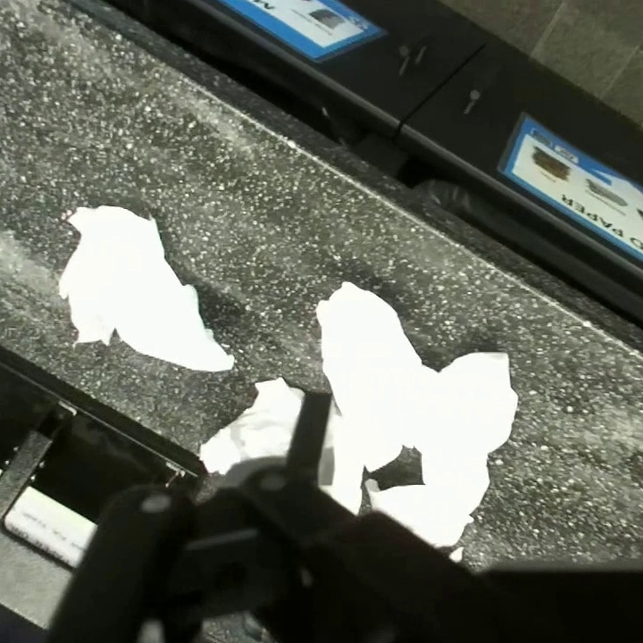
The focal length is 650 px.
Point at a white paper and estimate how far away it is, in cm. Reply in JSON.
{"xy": [129, 297], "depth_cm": 50.2}
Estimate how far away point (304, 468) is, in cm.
12.5
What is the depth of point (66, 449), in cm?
59.7
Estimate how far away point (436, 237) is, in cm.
41.6
